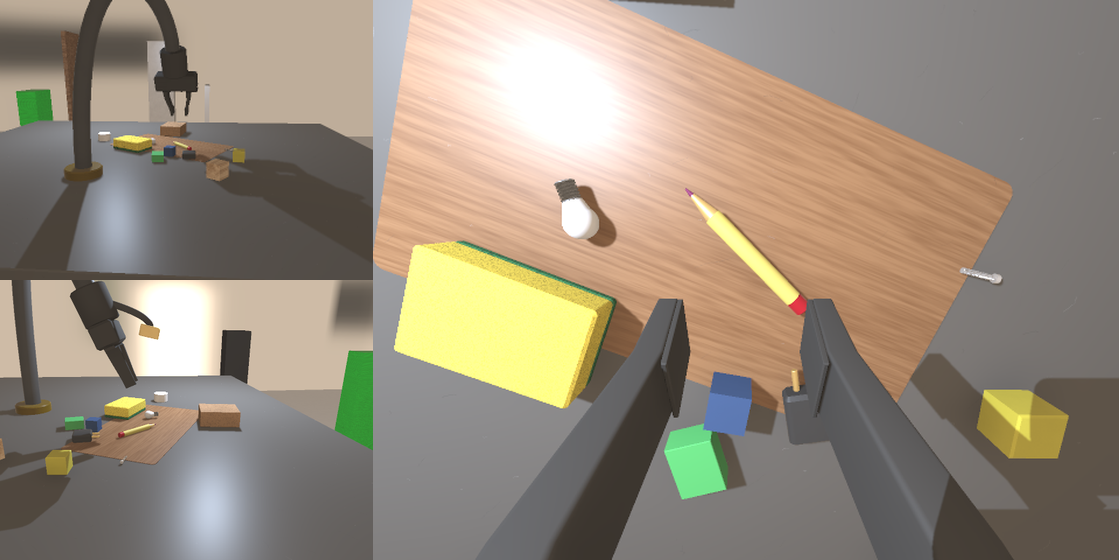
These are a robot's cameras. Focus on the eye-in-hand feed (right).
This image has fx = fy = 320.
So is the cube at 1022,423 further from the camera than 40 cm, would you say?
No
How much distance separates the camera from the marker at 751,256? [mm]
198 mm
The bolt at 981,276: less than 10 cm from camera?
No
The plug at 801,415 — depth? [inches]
8.5 in
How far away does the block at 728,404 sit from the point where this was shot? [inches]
7.9 in
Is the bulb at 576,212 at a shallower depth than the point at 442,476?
Yes
